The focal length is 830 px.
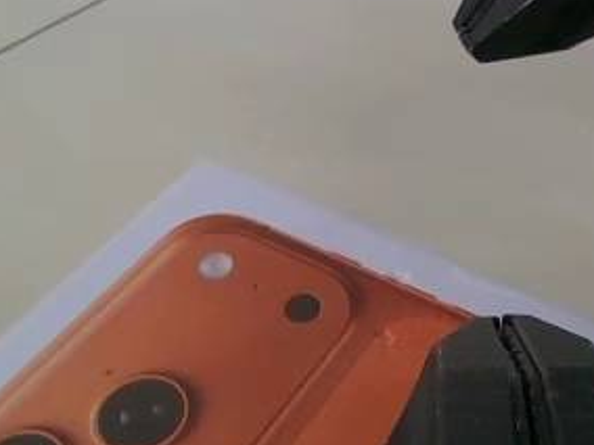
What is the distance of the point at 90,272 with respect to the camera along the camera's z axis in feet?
0.72

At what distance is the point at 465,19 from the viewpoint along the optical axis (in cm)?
15.3

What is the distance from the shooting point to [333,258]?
0.731 ft

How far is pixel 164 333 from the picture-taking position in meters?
0.20

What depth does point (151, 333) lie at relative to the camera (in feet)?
0.65

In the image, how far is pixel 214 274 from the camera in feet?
0.70

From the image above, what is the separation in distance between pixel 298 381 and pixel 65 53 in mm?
184

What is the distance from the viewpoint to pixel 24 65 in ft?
1.01

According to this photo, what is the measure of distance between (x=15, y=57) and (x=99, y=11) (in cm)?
4.9

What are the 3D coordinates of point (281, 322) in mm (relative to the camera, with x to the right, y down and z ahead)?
(-3, 24, 201)

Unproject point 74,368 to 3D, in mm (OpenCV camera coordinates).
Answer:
(-48, 32, 188)

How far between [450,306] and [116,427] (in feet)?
0.28

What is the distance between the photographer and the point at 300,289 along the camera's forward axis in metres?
0.21

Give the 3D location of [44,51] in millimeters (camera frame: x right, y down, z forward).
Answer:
(-90, -62, 318)

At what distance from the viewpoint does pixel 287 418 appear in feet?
0.58
